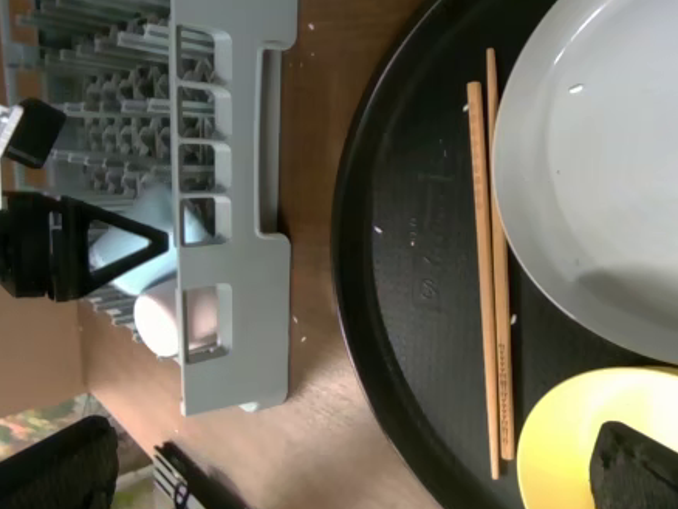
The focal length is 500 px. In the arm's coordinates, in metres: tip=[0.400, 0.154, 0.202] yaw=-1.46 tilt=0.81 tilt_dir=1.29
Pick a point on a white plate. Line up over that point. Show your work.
White plate: pixel (674, 144)
Where the gripper would land: (650, 290)
Gap right in the image ≈ 0.004 m
Gap up in the image ≈ 0.068 m
Image right, in the arm's axes = (cos(yaw), sin(yaw)) = (cos(-1.46), sin(-1.46)) = (0.111, -0.994)
Image up, in the arm's axes = (-sin(yaw), cos(yaw)) = (0.994, 0.111)
Move = gap right · image right + gap up · image up = 0.004 · (0.111, -0.994) + 0.068 · (0.994, 0.111) = (0.068, 0.004) m
Goal = tip + move = (0.400, 0.154) + (0.068, 0.004) = (0.468, 0.158) m
Distance to move = √(0.068² + 0.004²) = 0.068 m
Lined up to begin with (within 0.02 m)? 0.068 ≥ 0.02, so no
